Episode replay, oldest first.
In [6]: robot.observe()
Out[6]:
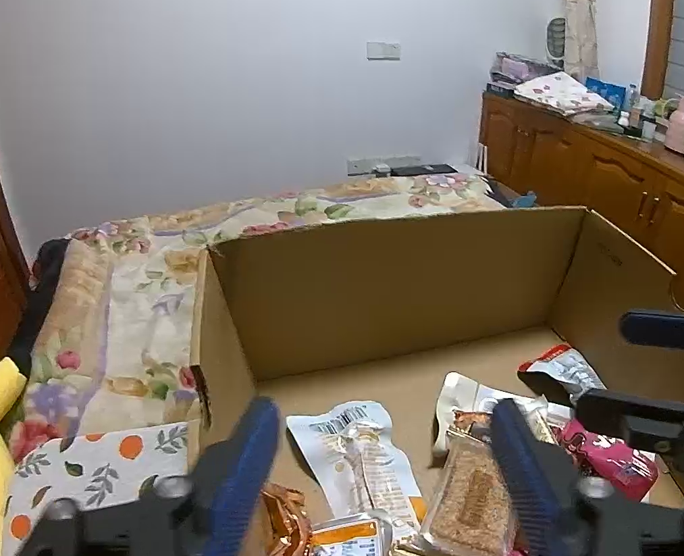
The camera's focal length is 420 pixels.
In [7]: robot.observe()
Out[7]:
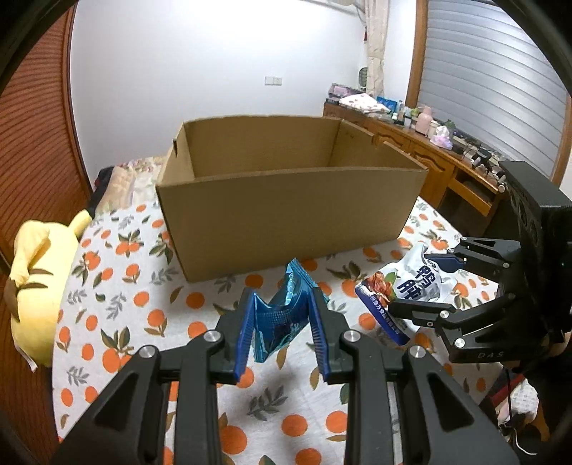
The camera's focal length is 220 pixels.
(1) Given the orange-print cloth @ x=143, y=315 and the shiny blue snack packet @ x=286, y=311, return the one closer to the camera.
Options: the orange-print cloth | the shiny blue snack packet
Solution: the shiny blue snack packet
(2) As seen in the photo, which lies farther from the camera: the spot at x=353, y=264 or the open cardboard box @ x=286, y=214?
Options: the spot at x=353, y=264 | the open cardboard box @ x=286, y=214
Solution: the spot at x=353, y=264
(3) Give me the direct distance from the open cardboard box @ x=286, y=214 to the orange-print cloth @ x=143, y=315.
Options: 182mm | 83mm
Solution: 182mm
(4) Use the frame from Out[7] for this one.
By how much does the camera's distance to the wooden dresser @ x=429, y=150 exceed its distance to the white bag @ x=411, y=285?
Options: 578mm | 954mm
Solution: 954mm
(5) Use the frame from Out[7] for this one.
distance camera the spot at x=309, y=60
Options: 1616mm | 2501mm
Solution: 1616mm
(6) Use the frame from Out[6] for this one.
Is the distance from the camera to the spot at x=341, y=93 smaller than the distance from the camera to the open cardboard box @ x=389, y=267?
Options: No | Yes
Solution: No
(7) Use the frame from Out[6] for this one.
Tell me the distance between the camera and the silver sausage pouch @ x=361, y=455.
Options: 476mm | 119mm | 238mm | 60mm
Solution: 238mm
